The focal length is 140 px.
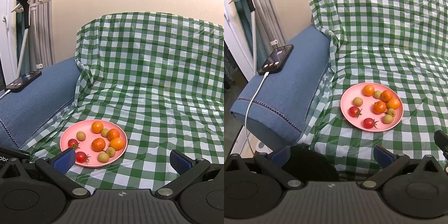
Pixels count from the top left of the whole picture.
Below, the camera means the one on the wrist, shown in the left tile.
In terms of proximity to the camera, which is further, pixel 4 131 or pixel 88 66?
pixel 88 66

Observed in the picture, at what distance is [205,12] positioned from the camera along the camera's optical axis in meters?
0.591

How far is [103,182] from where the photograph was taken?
0.319 meters

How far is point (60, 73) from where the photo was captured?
0.559 m

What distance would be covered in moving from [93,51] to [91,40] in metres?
0.064

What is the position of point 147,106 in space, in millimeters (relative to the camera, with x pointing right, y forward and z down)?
(152, 604, -22)

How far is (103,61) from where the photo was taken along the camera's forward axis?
2.447 ft

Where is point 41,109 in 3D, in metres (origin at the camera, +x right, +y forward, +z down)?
(-0.234, 0.443, -0.010)

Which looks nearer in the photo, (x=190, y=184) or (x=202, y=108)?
(x=190, y=184)

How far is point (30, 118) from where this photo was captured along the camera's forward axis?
0.392 m

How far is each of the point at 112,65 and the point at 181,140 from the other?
515 millimetres

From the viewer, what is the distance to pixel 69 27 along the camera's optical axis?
3.091ft

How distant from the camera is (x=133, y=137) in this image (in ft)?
1.517

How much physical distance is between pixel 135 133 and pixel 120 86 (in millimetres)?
342

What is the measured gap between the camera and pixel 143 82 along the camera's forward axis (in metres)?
0.719

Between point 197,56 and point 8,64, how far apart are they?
4.317 feet

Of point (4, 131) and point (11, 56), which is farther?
point (11, 56)
